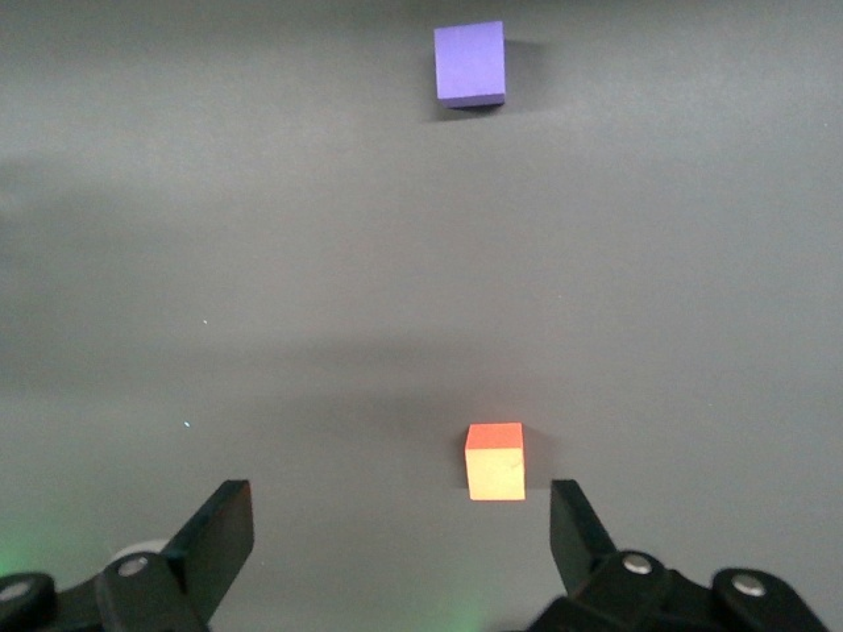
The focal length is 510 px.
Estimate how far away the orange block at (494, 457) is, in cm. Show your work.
Physical size ≈ 8.4 cm
Endpoints: (493, 423), (496, 499)
Size in the image = √((496 − 493)² + (499 − 423)²) = 76 px
Distance = focal length × physical size ÷ size in the image = 510 × 8.4 ÷ 76 = 56.4 cm
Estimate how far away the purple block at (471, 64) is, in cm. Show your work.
Physical size ≈ 6.0 cm
Endpoints: (437, 66), (504, 63)
Size in the image = √((504 − 437)² + (66 − 63)²) = 67 px
Distance = focal length × physical size ÷ size in the image = 510 × 6.0 ÷ 67 = 45.7 cm
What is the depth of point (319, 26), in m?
0.527
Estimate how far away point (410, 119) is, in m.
0.534
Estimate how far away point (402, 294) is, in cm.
58.2
